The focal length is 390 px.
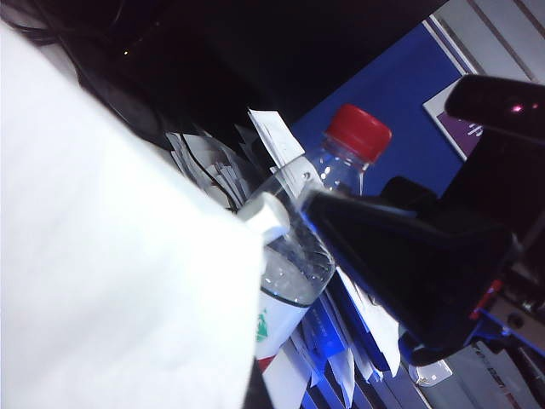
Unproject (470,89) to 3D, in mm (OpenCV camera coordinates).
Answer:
(95, -58, 193)

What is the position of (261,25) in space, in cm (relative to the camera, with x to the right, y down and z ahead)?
(-2.3, -22.8, 49.1)

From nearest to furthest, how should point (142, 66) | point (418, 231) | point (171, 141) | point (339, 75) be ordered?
point (418, 231) → point (142, 66) → point (171, 141) → point (339, 75)

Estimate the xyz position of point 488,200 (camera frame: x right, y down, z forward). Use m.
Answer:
(0.101, -0.002, 0.189)

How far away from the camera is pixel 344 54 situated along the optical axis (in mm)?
606

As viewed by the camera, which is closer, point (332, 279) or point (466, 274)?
point (466, 274)

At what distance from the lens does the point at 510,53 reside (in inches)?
27.42

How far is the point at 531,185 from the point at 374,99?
0.56 m

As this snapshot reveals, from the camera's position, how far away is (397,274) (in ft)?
0.55

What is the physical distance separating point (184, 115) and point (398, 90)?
1.233ft

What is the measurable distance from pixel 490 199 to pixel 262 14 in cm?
39.0

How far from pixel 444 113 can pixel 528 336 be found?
587 millimetres

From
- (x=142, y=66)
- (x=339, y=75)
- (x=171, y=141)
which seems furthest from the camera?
(x=339, y=75)

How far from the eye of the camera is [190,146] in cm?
56.5

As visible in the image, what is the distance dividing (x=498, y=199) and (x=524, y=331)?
2.48 inches

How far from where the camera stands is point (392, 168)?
27.33 inches

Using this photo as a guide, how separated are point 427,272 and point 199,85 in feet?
1.45

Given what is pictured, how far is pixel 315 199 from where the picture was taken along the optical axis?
143 millimetres

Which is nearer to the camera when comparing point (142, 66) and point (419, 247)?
point (419, 247)

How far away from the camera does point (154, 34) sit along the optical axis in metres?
0.44

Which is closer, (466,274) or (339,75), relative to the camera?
(466,274)

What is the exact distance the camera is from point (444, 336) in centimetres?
16.2

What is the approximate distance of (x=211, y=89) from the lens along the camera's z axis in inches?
21.42
